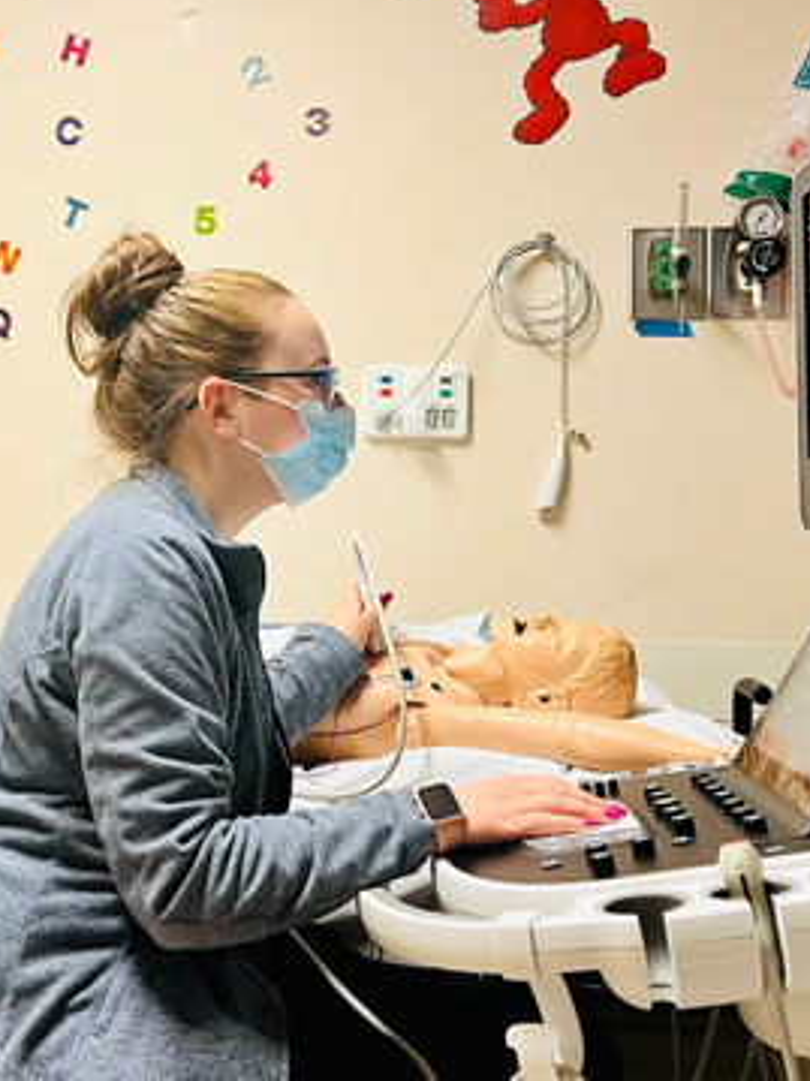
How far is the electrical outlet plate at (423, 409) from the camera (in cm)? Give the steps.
Edges: (364, 404), (471, 404)
Actual size ≈ 19.3 cm
Size in the image = 471 − 364 = 107 px
Focal length ≈ 1180 px
Depth = focal length × actual size / size in the image = 1180 × 19.3 / 107 = 212.8 cm
